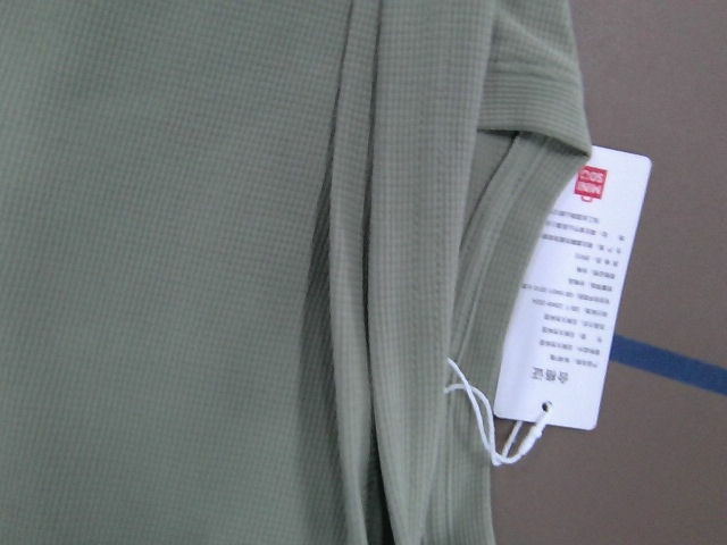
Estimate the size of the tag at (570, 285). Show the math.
Actual size ≈ 9.3 cm
Edge pixels: (546, 402), (600, 148)
Size in the image = √((600 − 546)² + (402 − 148)²) = 260 px
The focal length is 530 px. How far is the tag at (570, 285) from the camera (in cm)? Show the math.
Distance = focal length × actual size ÷ size in the image = 530 × 9.3 ÷ 260 = 19.0 cm
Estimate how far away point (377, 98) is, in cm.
16.9
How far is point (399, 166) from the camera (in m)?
0.169
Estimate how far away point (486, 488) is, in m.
0.186
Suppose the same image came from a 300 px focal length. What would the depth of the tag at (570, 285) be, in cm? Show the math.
Distance = focal length × actual size ÷ size in the image = 300 × 9.3 ÷ 260 = 10.7 cm
